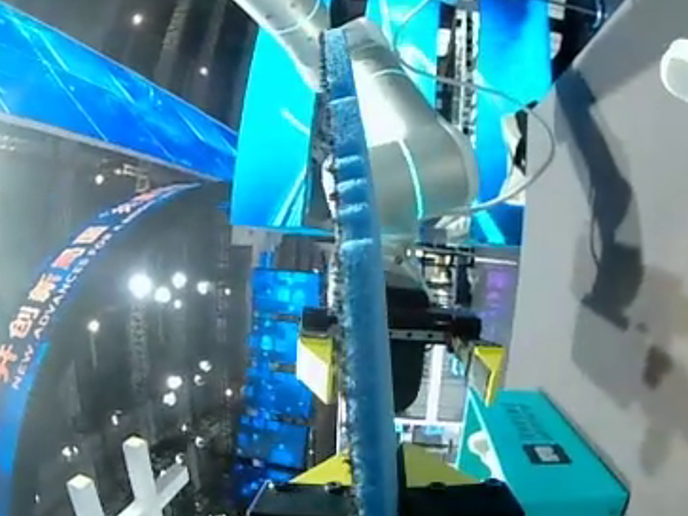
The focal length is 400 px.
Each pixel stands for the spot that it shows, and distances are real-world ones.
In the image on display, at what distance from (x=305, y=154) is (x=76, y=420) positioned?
446.9 centimetres

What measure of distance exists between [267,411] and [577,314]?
679.4 centimetres

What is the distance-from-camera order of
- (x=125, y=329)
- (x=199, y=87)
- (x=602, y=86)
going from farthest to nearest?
1. (x=199, y=87)
2. (x=125, y=329)
3. (x=602, y=86)

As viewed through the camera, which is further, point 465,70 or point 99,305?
point 99,305

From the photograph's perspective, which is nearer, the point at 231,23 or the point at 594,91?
the point at 594,91

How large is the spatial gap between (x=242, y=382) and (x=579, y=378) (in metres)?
6.82

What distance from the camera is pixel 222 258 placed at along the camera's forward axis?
21.506 ft

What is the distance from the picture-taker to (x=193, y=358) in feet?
20.10

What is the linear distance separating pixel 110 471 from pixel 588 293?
6.11 meters

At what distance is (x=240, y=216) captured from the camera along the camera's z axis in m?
2.60

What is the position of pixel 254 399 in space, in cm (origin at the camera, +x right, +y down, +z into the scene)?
(-163.7, 243.2, 661.6)

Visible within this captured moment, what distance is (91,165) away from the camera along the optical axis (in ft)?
14.59

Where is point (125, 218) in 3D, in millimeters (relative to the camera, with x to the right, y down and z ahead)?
(-2830, -566, 4607)

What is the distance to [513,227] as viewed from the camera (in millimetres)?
2154

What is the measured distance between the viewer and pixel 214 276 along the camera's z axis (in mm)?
6453

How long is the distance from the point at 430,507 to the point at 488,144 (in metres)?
2.33

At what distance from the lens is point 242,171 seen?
257.0 centimetres

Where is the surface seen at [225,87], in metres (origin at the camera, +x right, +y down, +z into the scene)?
(-1.969, -2.748, 5.877)

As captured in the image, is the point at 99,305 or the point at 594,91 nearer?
the point at 594,91

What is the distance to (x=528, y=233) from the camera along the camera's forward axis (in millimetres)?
837

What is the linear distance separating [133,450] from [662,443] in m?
5.84

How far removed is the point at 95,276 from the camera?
440.4 centimetres

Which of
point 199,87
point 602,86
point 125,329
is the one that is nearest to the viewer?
point 602,86
